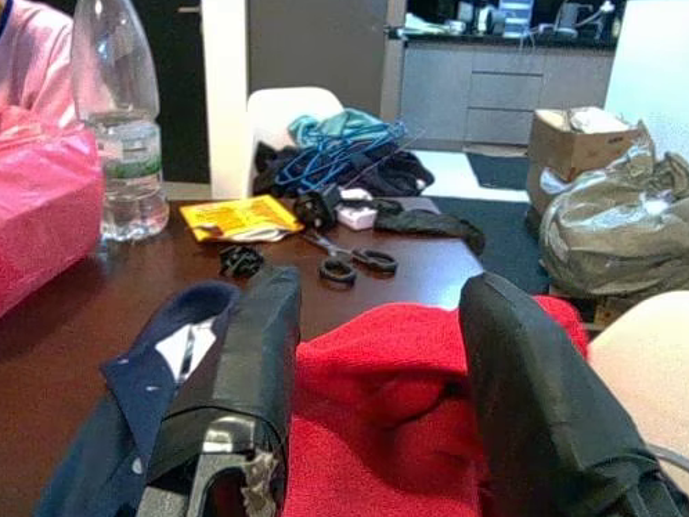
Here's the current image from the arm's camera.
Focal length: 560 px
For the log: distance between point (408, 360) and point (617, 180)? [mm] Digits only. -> 1663
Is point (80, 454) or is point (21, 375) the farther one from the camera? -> point (21, 375)
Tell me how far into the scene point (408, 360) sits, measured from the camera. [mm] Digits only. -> 228
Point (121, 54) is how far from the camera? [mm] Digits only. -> 511
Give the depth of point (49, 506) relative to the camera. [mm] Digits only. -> 262
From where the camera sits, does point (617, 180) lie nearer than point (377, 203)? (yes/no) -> No.
